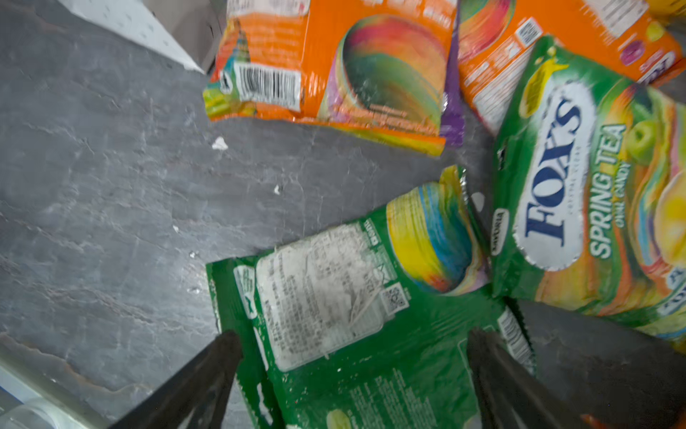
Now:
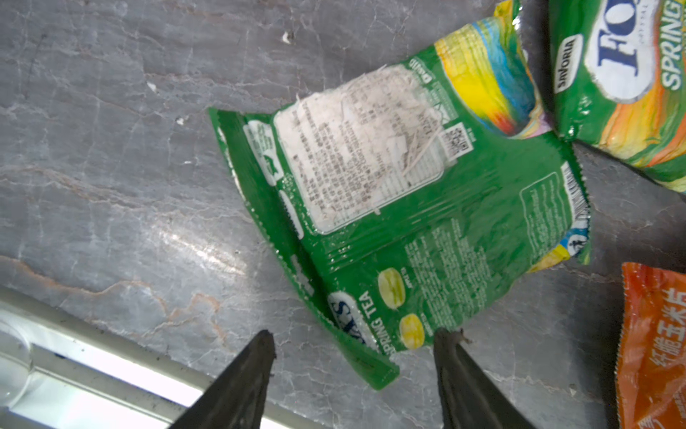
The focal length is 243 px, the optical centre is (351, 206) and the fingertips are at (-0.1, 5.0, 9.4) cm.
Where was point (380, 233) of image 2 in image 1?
[329, 377]
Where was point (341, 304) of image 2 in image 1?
out of view
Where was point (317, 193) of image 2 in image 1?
[279, 335]
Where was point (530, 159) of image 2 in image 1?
[464, 313]
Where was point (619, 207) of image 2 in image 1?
[588, 343]
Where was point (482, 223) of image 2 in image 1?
[424, 373]
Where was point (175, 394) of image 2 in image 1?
out of view
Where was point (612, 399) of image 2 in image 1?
out of view
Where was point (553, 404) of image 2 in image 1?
out of view
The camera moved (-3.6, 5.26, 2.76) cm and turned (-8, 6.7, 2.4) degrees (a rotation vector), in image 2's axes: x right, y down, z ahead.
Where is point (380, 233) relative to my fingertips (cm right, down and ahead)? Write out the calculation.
Same point in image 1: (329, 377)
Lens distortion: small, but non-square pixels can throw off triangulation
Depth: about 10.4 cm
Right of the camera = (x - centre x) * depth / focal length = (380 - 351) * 10.4 / 243 = 1.2 cm
Down from the camera = (y - centre y) * depth / focal length = (233 - 206) * 10.4 / 243 = 1.2 cm
From the fingertips = (right, down, depth) - fingertips = (1.2, 1.2, 10.4) - (-0.1, 5.0, 9.4) = (1.3, -3.8, 1.0) cm
Would closing now pinch that exact spot? no
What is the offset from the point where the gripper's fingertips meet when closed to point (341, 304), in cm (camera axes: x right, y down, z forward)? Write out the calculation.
Same point in image 1: out of view, so can't triangulate
Depth: about 10.5 cm
Right of the camera: about -0.5 cm
Down from the camera: about 4.0 cm
From the fingertips = (right, down, depth) - fingertips = (-0.5, 4.0, 10.5) - (-0.1, 5.0, 9.4) = (-0.4, -1.0, 1.1) cm
Would closing now pinch that exact spot? maybe
